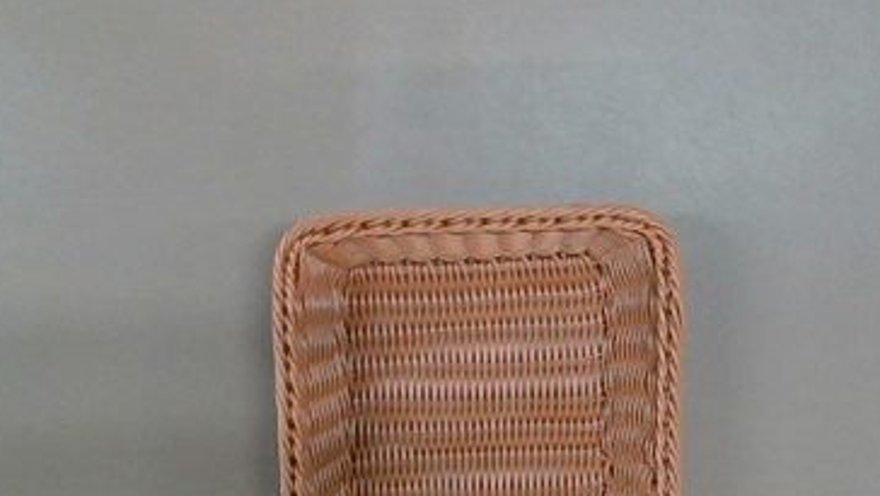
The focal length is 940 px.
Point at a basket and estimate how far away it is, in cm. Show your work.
Position in the image: (477, 364)
Edge pixels: (283, 486), (677, 474)
Span in pixels = √((677 - 283)² + (486 - 474)²) = 394 px
Physical span ≈ 24.0 cm
Depth = focal length · physical span / span in pixels = 940 · 24.0 / 394 = 57.3 cm
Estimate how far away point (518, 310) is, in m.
0.618
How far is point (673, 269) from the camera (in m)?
0.558
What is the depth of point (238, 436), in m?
0.628
